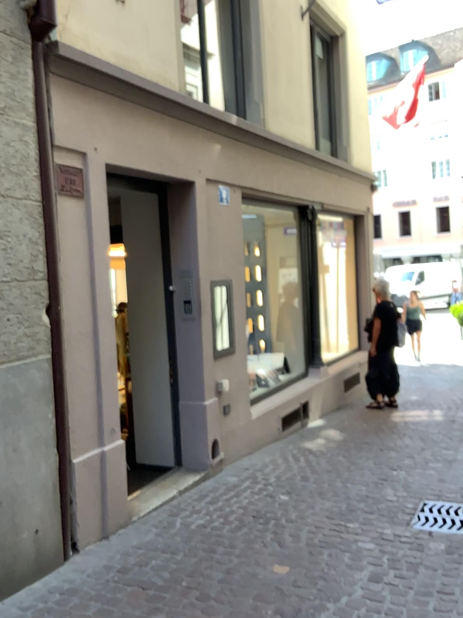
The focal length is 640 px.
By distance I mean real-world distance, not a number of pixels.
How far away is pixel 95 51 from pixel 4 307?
1813 mm

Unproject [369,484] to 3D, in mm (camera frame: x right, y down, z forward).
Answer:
(1050, 1333, 4905)

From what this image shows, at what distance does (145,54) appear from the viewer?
4431 millimetres

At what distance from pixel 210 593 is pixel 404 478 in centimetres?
240

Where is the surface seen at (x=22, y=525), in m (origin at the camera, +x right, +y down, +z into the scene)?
(-1.06, 1.09, 3.25)

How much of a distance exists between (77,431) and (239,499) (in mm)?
1441

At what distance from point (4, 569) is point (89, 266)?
1.66m

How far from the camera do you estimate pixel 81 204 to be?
12.2ft

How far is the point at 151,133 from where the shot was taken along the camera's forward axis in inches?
174

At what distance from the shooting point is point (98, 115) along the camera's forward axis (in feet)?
12.8

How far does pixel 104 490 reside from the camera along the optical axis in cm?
392

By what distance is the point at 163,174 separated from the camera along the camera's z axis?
458 centimetres

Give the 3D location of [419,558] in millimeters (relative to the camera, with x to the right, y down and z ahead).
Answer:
(1028, 1359, 3538)

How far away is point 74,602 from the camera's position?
3057 mm

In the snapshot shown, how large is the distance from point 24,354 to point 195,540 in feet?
4.97

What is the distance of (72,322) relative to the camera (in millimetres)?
3644

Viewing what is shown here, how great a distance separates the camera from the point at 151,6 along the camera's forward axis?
451 cm

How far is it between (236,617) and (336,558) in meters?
0.85
